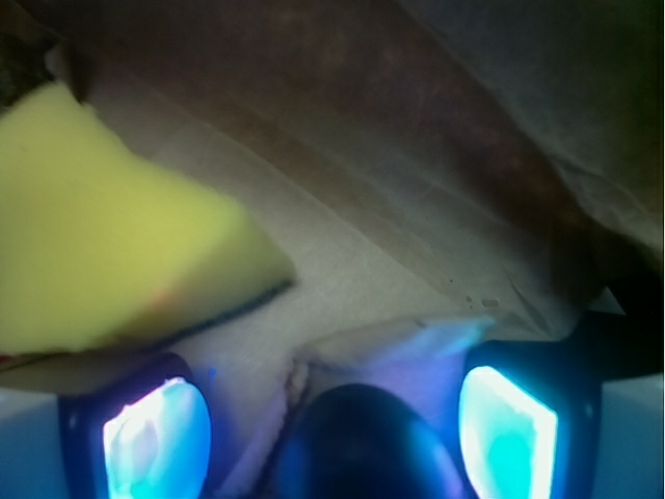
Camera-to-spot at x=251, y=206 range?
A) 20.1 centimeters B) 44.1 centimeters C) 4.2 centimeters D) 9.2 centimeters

D)

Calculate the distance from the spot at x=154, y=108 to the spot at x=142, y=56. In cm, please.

1.5 centimeters

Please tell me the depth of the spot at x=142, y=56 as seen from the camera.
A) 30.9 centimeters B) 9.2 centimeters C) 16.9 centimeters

B)

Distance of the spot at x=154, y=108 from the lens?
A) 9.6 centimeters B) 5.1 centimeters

A)

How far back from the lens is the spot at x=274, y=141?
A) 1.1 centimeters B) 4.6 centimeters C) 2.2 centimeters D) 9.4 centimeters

D)

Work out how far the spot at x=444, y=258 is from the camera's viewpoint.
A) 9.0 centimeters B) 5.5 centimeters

A)

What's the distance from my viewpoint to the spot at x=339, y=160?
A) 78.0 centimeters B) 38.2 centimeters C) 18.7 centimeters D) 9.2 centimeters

D)

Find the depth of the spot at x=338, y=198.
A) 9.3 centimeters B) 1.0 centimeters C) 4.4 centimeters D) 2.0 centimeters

A)

